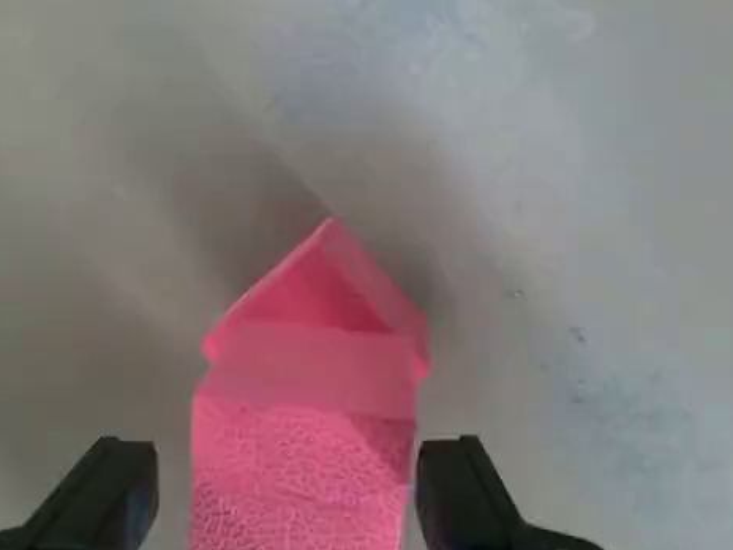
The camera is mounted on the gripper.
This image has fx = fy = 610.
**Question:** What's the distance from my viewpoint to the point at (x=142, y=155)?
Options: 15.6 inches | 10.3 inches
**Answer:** 10.3 inches

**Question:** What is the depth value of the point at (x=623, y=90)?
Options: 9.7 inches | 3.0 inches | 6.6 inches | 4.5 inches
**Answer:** 9.7 inches

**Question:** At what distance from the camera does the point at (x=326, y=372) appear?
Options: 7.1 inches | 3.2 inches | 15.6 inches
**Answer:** 7.1 inches

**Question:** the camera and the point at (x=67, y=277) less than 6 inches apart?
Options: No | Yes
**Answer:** No

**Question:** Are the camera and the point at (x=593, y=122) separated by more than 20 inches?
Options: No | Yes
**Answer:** No

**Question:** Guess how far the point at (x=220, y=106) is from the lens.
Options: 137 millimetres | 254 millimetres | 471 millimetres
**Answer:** 254 millimetres

